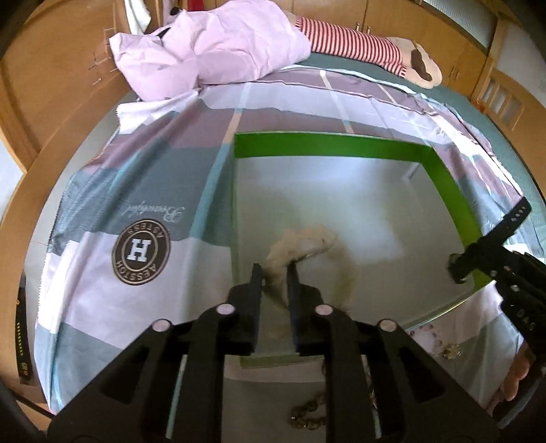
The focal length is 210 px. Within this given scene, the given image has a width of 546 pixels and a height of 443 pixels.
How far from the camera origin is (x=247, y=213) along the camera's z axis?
0.234 meters

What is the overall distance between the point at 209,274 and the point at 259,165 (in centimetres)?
13.3

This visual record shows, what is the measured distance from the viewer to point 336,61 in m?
0.613

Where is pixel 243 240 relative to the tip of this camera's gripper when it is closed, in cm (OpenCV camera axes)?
(-3.0, -1.1, 8.6)

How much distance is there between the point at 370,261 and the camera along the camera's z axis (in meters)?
0.211

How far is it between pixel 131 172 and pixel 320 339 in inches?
11.42

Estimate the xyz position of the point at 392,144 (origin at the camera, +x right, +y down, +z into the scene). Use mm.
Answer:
(152, -92, 224)

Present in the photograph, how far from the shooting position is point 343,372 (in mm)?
46

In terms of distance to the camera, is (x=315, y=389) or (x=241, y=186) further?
(x=241, y=186)

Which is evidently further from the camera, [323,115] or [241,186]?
[323,115]

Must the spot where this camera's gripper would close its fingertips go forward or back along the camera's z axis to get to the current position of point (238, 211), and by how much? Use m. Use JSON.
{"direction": "forward", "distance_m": 0.104}

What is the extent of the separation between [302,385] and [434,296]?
0.184 meters

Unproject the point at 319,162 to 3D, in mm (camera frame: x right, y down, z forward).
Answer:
(56, -65, 244)

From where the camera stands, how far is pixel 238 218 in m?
0.230

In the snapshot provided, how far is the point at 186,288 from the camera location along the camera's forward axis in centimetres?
17.7

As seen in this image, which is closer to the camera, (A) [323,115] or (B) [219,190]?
(B) [219,190]

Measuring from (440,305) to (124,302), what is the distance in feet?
1.195

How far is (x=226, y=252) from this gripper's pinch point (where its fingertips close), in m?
0.091

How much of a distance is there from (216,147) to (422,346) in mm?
379

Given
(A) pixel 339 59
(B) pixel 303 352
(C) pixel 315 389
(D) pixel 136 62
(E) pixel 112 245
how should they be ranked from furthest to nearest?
1. (A) pixel 339 59
2. (D) pixel 136 62
3. (E) pixel 112 245
4. (C) pixel 315 389
5. (B) pixel 303 352

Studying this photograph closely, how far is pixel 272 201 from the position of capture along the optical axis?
245 millimetres

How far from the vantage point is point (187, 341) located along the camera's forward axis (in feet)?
0.210

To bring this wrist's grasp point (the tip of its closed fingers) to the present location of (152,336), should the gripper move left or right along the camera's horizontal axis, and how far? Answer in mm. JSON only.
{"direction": "left", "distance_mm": 42}

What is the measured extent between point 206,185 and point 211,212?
41 millimetres

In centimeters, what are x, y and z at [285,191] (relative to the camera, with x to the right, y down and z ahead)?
(1.5, -3.1, 25.4)

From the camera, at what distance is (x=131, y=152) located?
0.248 meters

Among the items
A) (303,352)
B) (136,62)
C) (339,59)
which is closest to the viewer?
(303,352)
